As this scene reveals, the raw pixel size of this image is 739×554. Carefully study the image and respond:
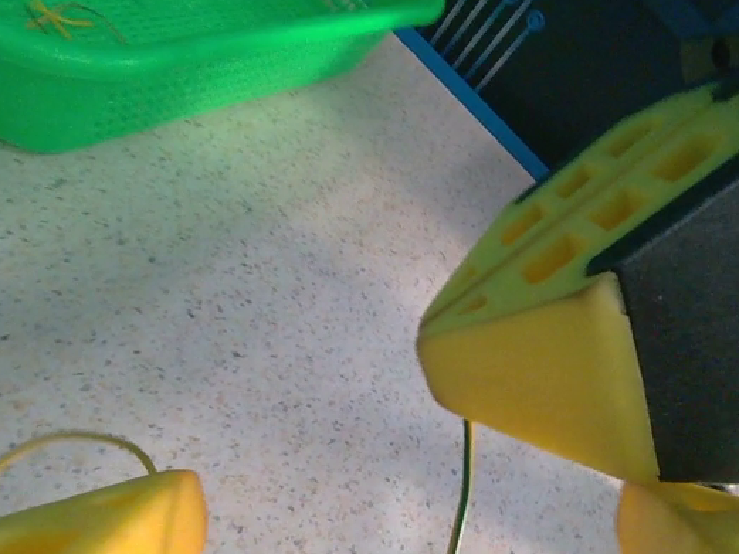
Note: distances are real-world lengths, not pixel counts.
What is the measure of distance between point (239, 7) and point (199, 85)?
6.80 inches

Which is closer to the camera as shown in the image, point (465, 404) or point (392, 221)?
point (465, 404)

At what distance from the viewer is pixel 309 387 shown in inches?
11.98

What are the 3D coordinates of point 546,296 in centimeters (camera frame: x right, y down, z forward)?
(2.5, 0.3, 7.5)

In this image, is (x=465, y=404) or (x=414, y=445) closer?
(x=465, y=404)

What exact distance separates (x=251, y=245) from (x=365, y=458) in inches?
5.57

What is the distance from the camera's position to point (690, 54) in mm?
123

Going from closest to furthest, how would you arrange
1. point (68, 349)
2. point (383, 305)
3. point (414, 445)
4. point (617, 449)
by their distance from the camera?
point (617, 449) → point (68, 349) → point (414, 445) → point (383, 305)

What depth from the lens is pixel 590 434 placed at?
0.251ft

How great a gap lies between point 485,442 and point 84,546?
306mm

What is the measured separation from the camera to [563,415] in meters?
0.079

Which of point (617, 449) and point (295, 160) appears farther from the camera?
point (295, 160)

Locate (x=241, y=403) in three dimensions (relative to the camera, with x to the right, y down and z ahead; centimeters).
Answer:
(-6.4, 6.4, 28.0)

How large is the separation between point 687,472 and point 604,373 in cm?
2.1

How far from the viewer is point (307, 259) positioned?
0.353 meters

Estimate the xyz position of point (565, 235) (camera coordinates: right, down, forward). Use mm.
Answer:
(30, -6, 84)

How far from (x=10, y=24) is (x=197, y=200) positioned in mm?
136

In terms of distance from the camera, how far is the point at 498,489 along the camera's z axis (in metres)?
0.329

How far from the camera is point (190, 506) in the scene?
0.089 meters

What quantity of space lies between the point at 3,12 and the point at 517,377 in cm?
38.0

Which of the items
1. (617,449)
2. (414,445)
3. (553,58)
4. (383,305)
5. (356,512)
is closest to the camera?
(617,449)

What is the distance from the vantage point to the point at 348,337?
336 millimetres

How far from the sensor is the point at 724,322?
6.8 centimetres
